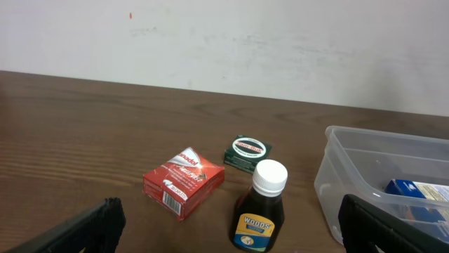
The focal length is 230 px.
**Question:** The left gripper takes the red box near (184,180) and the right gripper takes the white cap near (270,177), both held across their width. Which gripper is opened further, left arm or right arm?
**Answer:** Left arm.

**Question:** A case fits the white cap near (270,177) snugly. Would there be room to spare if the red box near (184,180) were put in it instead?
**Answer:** No.

